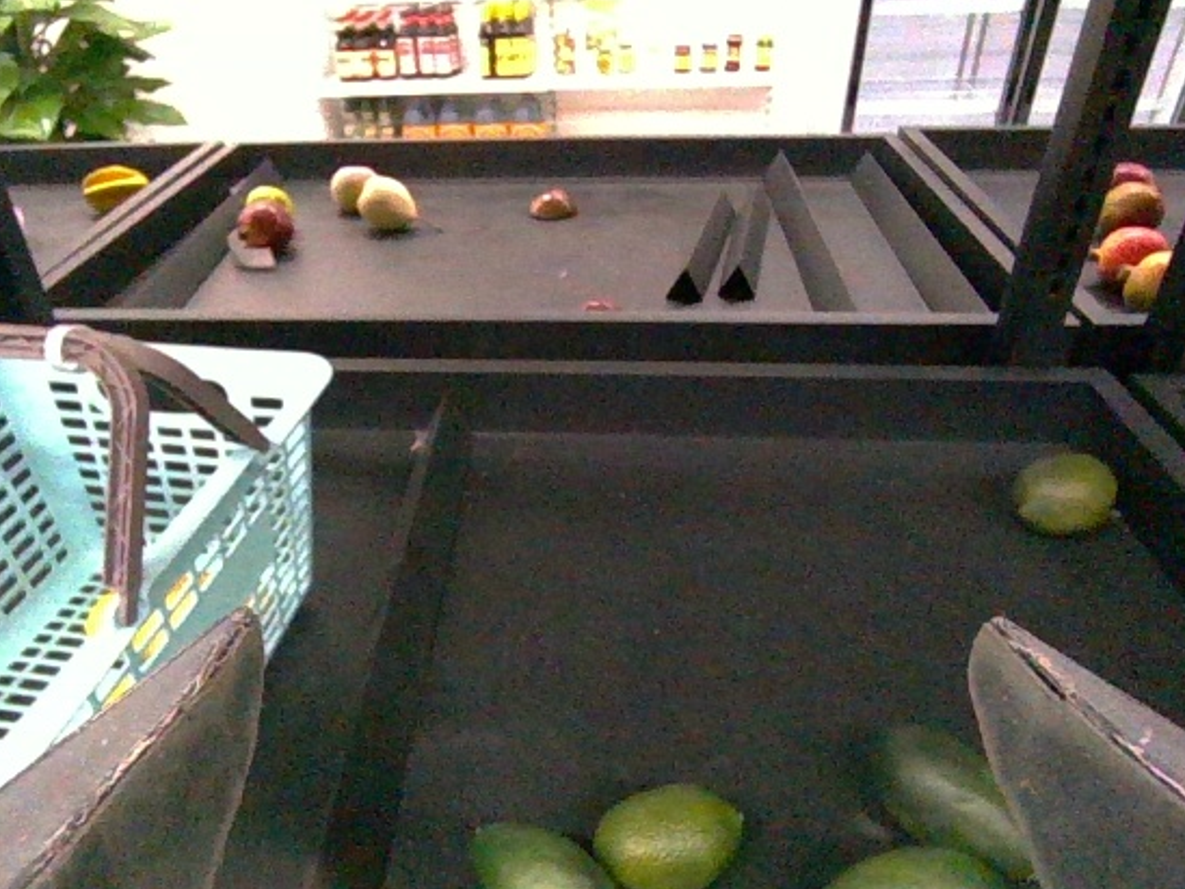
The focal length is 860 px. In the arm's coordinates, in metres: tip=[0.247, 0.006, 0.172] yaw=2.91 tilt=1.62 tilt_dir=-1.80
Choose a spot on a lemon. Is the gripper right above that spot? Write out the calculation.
Lemon: pixel (667, 840)
Where the gripper would land: below the image
Gap right in the image ≈ 0.045 m
Gap up in the image ≈ 0.236 m
Image right, in the arm's axes = (cos(yaw), sin(yaw)) = (cos(2.91), sin(2.91)) = (-0.973, 0.230)
Image up, in the arm's axes = (-sin(yaw), cos(yaw)) = (-0.230, -0.973)
Move = gap right × image right + gap up × image up = 0.045 × (-0.973, 0.230) + 0.236 × (-0.230, -0.973) = (-0.098, -0.219) m
New position = tip + move = (0.247, 0.006) + (-0.098, -0.219) = (0.149, -0.213) m
Distance to move = √((-0.098)² + (-0.219)²) = 0.240 m
Lined up (within 0.02 m)? 0.240 ≥ 0.02, so no
